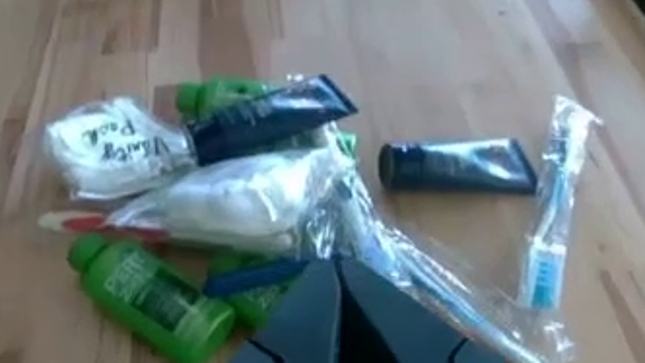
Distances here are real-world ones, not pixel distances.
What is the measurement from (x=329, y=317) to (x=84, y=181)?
301mm

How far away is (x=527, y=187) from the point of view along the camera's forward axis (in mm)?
406

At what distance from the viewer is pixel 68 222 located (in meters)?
0.365

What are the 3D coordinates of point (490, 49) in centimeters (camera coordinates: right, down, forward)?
(13.2, -10.4, 50.3)

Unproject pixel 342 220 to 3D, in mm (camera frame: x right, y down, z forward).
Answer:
(10, 21, 344)

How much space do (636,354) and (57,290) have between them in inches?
12.43

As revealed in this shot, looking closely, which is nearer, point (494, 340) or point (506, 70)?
point (494, 340)

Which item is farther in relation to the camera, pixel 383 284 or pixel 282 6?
pixel 282 6

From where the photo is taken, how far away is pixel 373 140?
0.432 meters

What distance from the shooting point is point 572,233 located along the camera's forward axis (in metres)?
0.390

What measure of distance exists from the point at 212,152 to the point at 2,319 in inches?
5.77

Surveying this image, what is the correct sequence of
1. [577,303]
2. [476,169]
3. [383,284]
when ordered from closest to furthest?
1. [383,284]
2. [577,303]
3. [476,169]

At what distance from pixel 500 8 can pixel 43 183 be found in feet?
1.280

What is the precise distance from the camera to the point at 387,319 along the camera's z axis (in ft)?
0.265

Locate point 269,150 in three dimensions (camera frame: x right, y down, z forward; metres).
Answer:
(-0.032, -0.018, 0.370)

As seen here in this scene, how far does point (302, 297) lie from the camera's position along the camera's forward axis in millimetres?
87

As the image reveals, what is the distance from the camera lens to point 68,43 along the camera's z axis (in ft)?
1.585

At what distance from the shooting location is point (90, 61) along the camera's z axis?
18.54 inches

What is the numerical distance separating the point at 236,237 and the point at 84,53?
25.6cm

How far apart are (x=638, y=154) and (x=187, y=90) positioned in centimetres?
31.1

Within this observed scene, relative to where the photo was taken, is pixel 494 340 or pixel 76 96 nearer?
pixel 494 340

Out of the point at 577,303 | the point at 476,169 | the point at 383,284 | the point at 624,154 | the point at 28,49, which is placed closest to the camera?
the point at 383,284

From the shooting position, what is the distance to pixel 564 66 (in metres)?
0.493
